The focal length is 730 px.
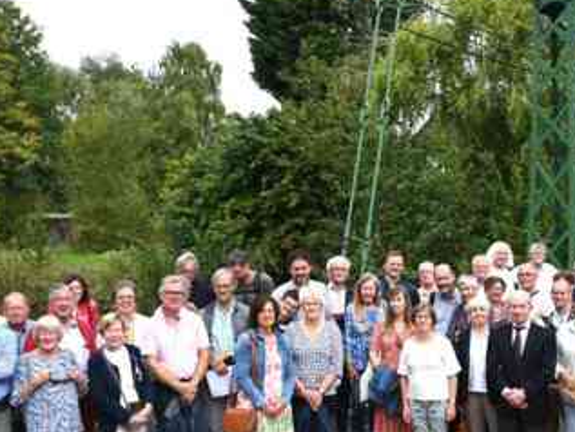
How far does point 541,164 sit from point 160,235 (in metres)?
6.34

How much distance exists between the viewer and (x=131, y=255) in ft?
38.1

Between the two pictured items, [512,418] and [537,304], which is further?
[537,304]

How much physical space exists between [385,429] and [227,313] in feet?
5.94

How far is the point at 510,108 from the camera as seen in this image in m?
18.1

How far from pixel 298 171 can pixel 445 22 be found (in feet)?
31.8

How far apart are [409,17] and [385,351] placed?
608 inches

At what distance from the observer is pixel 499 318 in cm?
628

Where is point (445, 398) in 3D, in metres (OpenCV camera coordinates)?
(1.33, 1.54, 6.11)

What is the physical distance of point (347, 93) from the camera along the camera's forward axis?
1694 centimetres

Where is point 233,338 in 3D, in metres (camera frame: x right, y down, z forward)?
(-0.47, 1.08, 6.50)

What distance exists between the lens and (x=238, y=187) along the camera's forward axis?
1212cm

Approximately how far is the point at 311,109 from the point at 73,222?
85.5 ft

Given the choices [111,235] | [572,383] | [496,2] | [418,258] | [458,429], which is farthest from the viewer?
[111,235]

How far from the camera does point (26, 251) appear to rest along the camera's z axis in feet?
36.8

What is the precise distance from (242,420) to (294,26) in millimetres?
24180

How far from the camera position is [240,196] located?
12.1 m

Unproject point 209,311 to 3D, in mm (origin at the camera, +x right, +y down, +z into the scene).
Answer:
(-682, 842, 6549)

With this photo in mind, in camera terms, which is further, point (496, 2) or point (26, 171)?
point (26, 171)

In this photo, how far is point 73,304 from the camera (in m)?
5.99

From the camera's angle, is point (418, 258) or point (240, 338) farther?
point (418, 258)

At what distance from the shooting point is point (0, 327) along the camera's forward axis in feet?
18.2

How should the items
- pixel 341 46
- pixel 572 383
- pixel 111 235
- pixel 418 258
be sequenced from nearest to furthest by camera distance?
pixel 572 383, pixel 418 258, pixel 341 46, pixel 111 235
